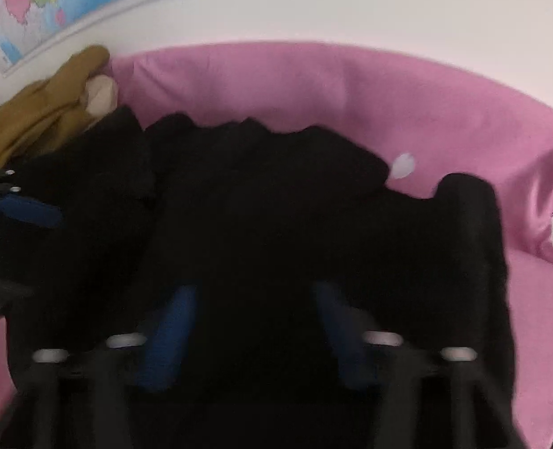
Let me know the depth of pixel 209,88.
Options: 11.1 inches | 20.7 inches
11.1 inches
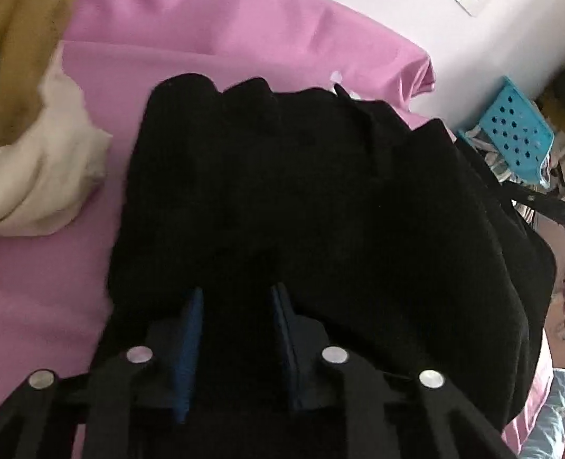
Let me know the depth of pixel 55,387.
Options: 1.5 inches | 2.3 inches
2.3 inches
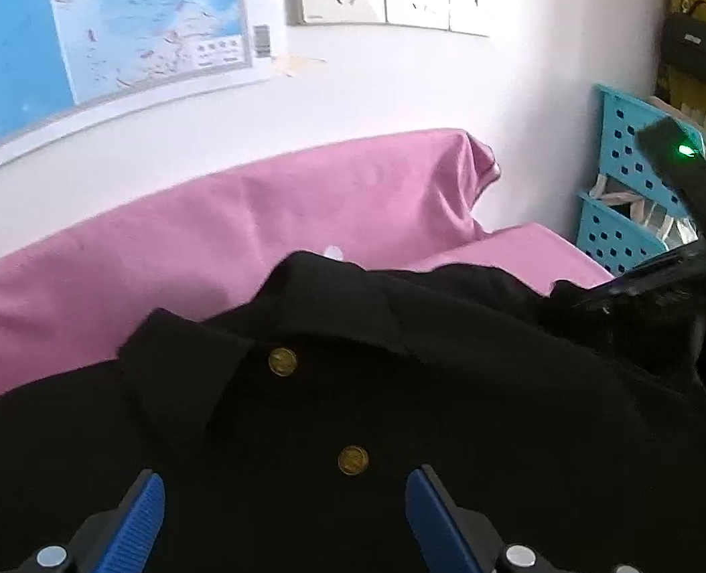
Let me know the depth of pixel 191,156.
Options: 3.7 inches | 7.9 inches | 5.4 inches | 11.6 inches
11.6 inches
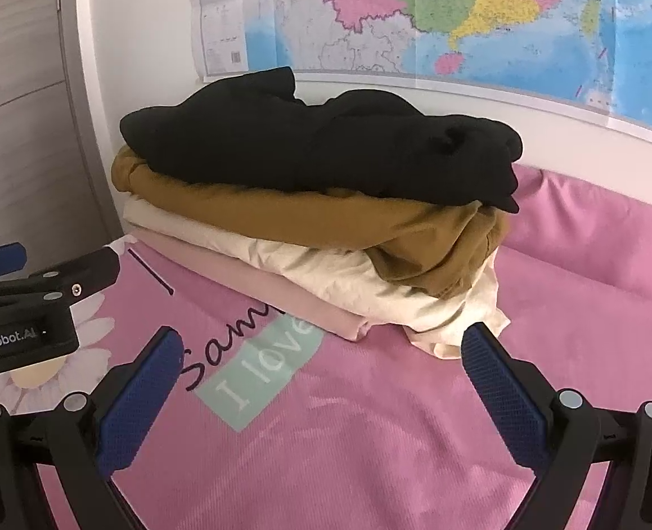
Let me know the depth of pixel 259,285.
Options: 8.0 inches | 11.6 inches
11.6 inches
